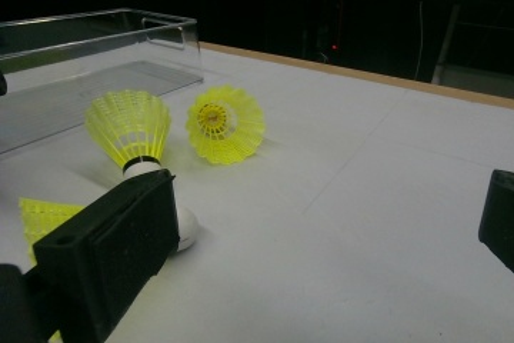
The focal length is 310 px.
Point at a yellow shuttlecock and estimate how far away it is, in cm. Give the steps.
Position in the image: (226, 120)
Endpoints: (216, 88), (234, 161)
Size in the image = sqrt((234 - 216)^2 + (161 - 88)^2) = 75 px
Actual size ≈ 6.2 cm
Depth = focal length * actual size / size in the image = 310 * 6.2 / 75 = 25.6 cm
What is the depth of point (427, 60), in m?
1.501
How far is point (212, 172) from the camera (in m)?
0.252
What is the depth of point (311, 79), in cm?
43.8
